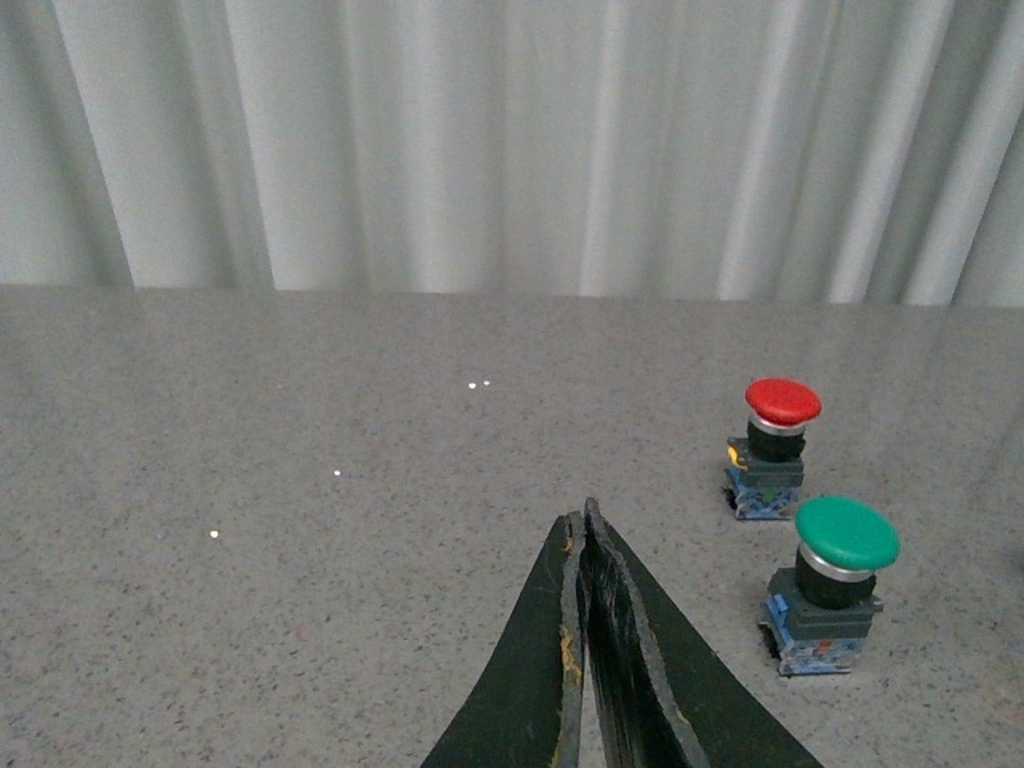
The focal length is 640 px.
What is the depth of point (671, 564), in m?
0.34
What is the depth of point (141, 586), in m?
0.32
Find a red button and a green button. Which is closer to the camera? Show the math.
Red button: pixel (784, 400), depth ≈ 33.1 cm
Green button: pixel (848, 535), depth ≈ 24.7 cm
Compare the depths: 24.7 < 33.1
Closer to the camera: green button
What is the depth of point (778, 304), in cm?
65.3
